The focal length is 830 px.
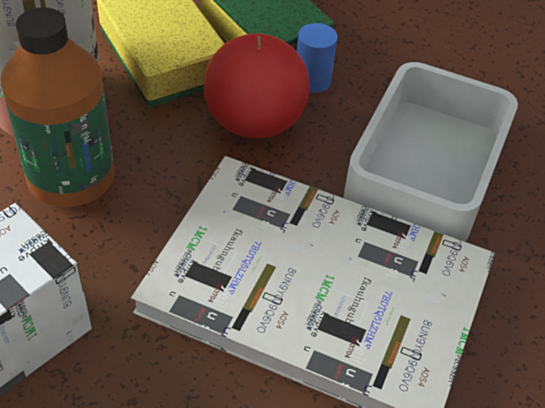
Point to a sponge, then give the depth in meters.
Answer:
(160, 45), 0.662 meters

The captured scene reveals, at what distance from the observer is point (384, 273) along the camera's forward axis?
55.0 cm

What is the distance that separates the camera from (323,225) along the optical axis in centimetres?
57.4

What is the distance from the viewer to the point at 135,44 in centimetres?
66.2

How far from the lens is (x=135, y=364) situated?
518 millimetres

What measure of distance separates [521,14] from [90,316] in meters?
0.486

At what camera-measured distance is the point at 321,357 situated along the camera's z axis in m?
0.507

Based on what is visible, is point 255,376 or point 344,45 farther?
point 344,45

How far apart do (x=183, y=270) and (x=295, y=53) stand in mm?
191

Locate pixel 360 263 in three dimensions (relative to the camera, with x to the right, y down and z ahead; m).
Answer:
(0.059, 0.040, 0.555)

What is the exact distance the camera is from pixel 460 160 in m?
0.642

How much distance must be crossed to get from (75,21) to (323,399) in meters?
0.305

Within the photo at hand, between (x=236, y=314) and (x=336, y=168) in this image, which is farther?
(x=336, y=168)

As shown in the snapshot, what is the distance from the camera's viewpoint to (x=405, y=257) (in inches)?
22.05

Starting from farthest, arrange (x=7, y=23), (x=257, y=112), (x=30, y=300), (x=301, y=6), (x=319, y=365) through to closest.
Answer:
(x=301, y=6), (x=257, y=112), (x=7, y=23), (x=319, y=365), (x=30, y=300)

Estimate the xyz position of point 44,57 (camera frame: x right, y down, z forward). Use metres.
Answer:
(-0.141, -0.091, 0.513)

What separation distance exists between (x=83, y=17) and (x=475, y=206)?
0.301m

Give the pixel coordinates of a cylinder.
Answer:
(318, 54)

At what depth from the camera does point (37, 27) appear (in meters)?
0.506

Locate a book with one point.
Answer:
(318, 289)

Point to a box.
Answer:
(0, 300)
